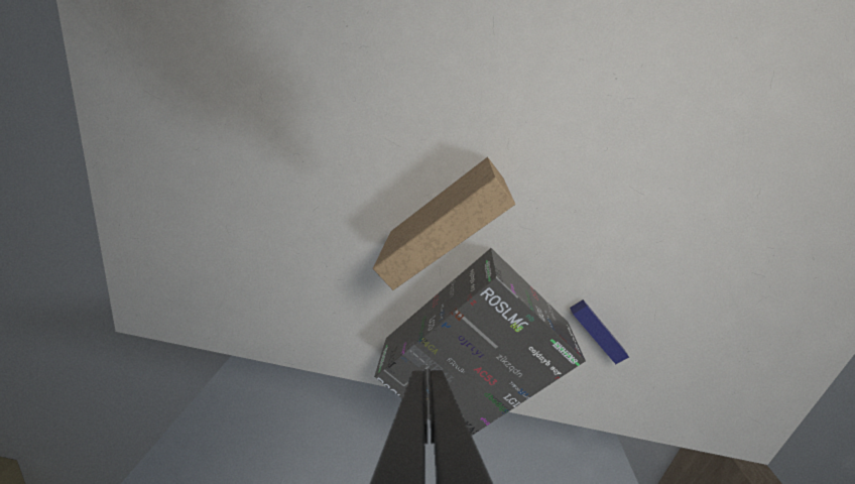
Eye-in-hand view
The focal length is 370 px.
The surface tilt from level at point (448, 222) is 1 deg.
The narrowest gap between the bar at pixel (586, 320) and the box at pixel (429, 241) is 6.3 in.
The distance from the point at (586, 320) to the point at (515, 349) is 3.8 in.
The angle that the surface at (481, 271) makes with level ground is 90 deg.
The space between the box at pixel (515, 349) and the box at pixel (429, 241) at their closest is 2.0 in.
